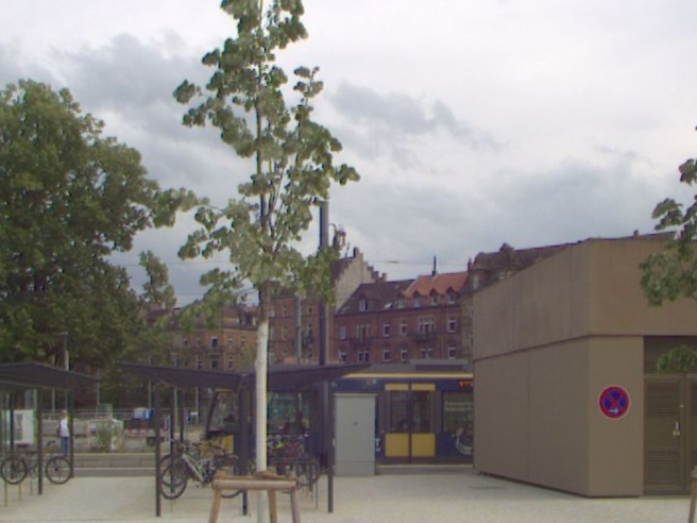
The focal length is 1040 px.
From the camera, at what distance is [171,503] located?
19.5 metres

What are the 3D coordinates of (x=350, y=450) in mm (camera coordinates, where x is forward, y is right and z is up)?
(26734, 14, -4690)

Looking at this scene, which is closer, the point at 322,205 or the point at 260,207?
the point at 322,205

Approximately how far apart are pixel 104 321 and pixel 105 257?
5920mm

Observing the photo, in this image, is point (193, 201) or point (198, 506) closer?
point (193, 201)

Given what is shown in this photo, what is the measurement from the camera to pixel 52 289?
66901 millimetres

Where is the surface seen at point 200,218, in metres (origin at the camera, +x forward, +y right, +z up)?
(9.27, -1.31, 0.35)

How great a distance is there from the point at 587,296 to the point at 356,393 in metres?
9.04

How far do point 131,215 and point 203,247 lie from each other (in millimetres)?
54157

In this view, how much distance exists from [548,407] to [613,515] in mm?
4736

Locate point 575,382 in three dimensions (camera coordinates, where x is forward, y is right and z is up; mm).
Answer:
(19779, 4264, -2206)

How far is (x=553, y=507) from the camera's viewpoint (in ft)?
58.0

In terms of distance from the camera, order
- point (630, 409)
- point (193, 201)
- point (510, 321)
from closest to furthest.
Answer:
point (193, 201) → point (630, 409) → point (510, 321)

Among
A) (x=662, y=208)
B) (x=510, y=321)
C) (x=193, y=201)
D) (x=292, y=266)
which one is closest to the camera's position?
(x=193, y=201)

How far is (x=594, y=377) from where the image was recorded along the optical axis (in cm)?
1898

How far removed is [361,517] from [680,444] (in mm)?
6369

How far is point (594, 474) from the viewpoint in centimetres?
1874

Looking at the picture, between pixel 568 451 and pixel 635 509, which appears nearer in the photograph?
pixel 635 509

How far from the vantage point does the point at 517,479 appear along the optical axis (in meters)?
24.2

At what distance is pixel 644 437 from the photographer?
1893 cm

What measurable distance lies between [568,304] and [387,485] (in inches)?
241

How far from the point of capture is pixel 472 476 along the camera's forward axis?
26.4 m

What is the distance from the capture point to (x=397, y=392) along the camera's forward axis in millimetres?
33959
